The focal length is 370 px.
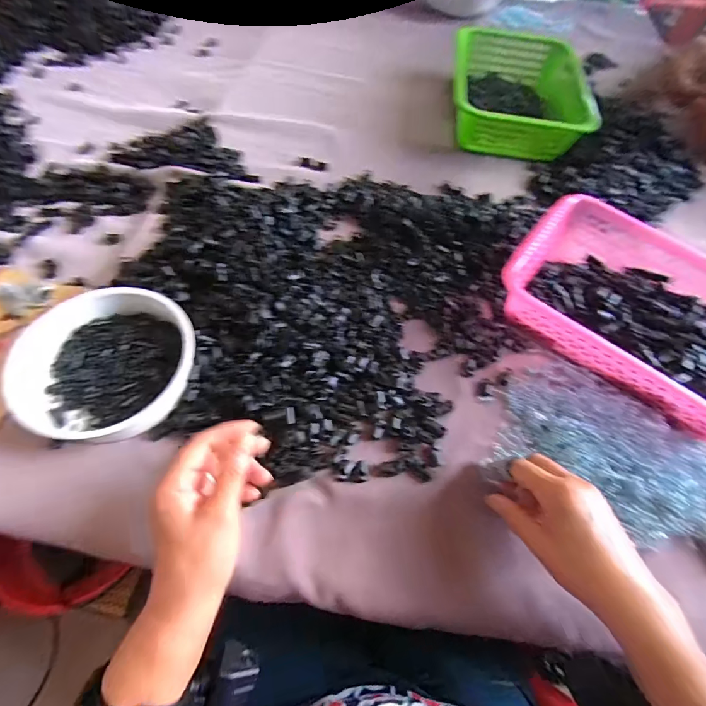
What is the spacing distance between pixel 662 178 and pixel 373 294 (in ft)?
2.00

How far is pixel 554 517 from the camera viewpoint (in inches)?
11.59

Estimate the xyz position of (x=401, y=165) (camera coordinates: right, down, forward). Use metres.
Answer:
(0.083, -0.323, 0.643)

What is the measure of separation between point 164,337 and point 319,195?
11.67 inches

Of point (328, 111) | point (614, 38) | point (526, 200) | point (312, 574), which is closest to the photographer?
point (312, 574)

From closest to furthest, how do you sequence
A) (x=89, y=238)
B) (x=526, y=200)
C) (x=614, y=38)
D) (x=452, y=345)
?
(x=452, y=345), (x=89, y=238), (x=526, y=200), (x=614, y=38)

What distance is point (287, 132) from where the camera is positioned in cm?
67.9

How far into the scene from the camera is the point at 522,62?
0.73 meters

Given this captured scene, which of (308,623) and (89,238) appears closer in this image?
(308,623)

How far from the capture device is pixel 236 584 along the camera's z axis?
318mm

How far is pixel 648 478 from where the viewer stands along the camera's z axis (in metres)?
0.37

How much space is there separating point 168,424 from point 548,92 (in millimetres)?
840

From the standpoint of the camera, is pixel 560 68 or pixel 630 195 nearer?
pixel 630 195

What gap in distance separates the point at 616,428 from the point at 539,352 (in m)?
0.11

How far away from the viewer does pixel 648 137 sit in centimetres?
63.8

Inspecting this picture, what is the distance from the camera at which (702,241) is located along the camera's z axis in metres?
0.66

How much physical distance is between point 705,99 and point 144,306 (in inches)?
40.66

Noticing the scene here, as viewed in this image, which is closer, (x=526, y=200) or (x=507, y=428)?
(x=507, y=428)

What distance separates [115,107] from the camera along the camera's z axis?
663mm

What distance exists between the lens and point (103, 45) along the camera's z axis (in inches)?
30.19

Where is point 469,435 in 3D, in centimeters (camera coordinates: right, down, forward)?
(12.5, 8.8, 40.1)

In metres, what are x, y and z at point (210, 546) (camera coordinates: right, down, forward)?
(-0.097, 0.131, 0.254)

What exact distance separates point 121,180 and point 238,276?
309 millimetres
